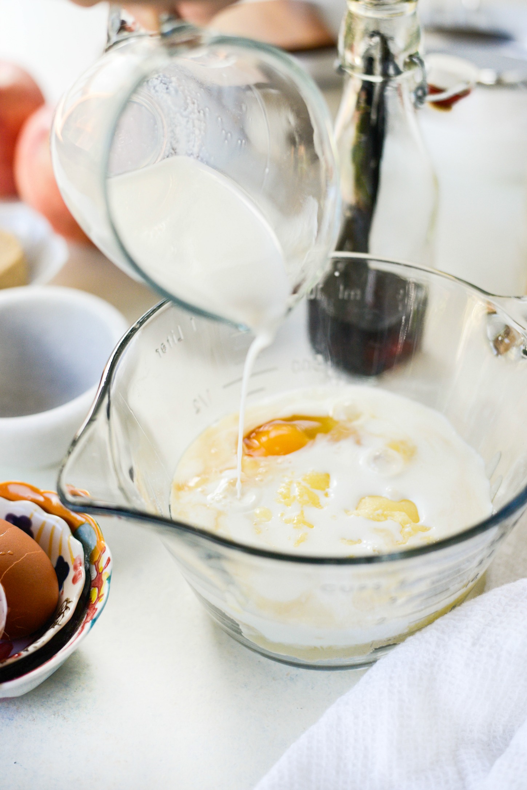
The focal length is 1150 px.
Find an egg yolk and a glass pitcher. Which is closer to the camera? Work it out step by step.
Egg yolk: pixel (285, 435), depth ~ 49.5 cm
Glass pitcher: pixel (198, 163), depth ~ 43.5 cm
Compare the depths: 43.5 < 49.5
Closer to the camera: glass pitcher
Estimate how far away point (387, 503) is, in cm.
45.7
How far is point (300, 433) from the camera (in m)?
0.497
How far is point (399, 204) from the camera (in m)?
0.525
